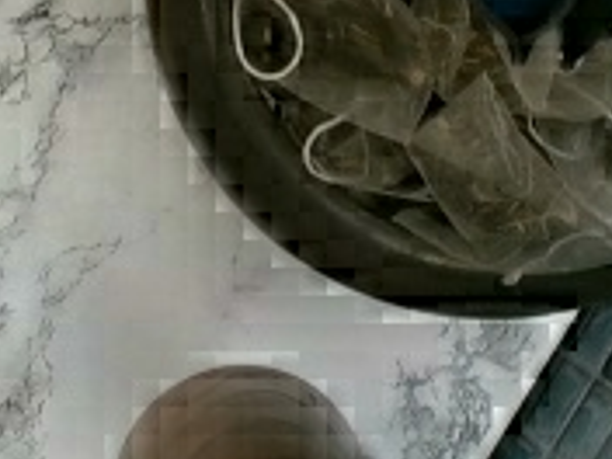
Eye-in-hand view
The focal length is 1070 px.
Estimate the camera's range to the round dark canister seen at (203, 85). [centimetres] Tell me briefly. The distance between the lens and the round dark canister seen at (203, 85) is 23.2 centimetres.
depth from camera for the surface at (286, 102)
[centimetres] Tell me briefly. The camera is separated from the surface at (286, 102) by 22.7 centimetres.
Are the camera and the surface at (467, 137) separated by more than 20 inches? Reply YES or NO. NO
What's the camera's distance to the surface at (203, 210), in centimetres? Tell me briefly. Seen from the camera, the surface at (203, 210) lies at a depth of 37.0 centimetres.
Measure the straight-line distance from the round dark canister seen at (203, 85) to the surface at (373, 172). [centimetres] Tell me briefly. From the round dark canister seen at (203, 85) to the surface at (373, 172) it is 4.1 centimetres.
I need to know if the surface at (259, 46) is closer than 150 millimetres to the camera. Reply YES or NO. NO
